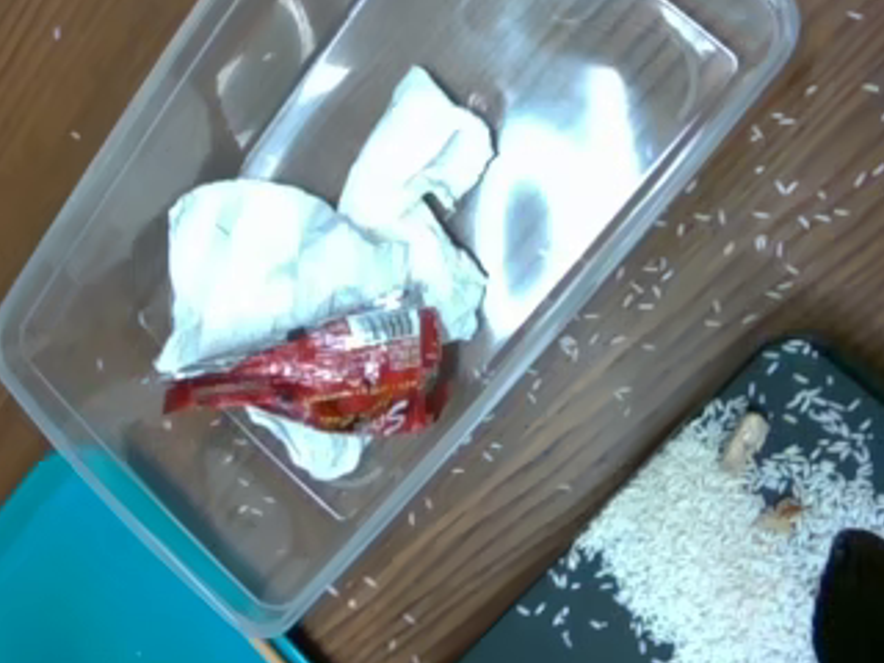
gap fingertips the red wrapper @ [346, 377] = 13 in.
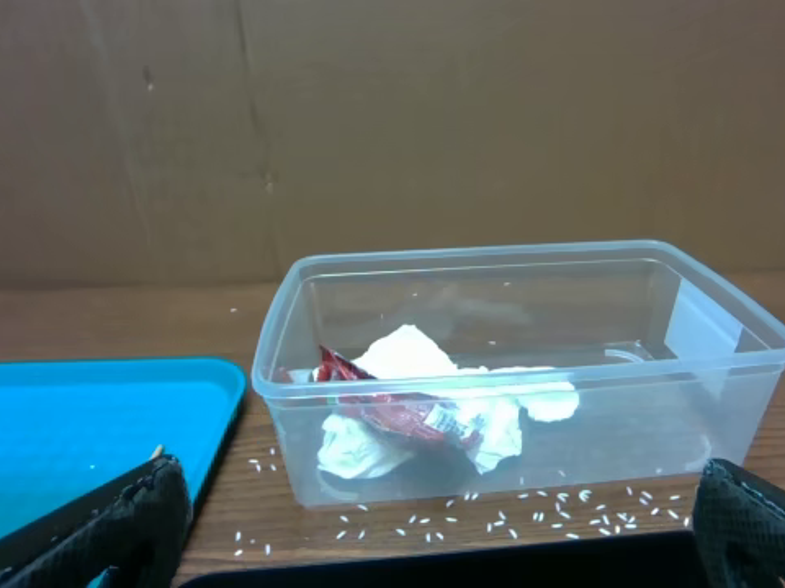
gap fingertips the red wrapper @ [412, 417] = 8 in.
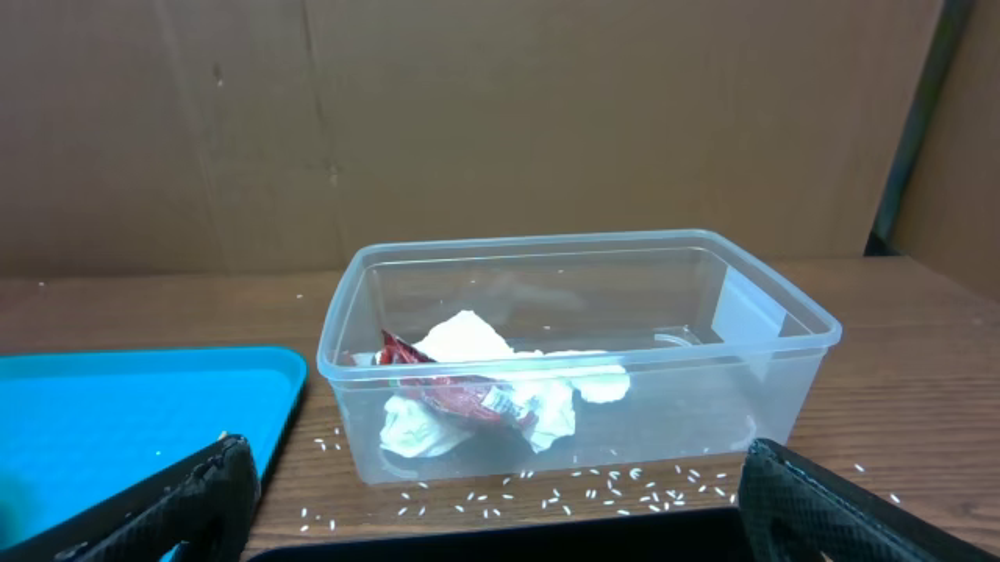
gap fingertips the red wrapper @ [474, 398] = 8 in.
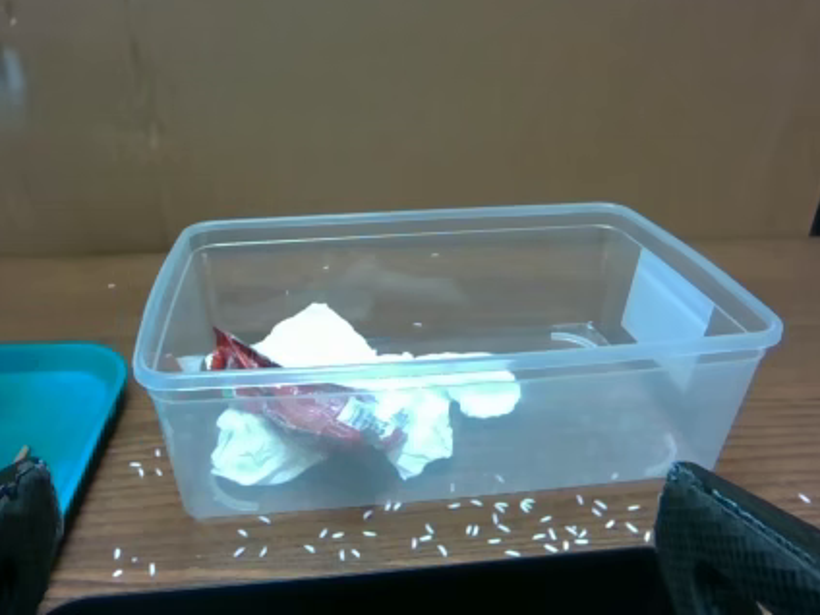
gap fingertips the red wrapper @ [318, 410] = 8 in.
